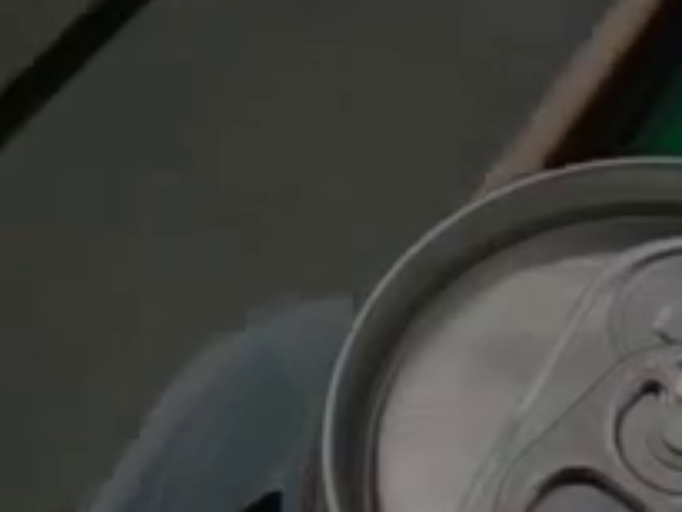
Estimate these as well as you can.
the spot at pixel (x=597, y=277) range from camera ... 0.087 metres
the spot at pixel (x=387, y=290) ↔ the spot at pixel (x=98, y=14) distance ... 1.781 metres
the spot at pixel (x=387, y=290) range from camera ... 0.088 metres
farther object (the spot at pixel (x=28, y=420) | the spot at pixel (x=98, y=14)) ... the spot at pixel (x=98, y=14)
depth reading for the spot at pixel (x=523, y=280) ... 0.087 metres
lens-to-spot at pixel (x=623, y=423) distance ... 0.077 metres
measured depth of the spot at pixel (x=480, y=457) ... 0.078 metres
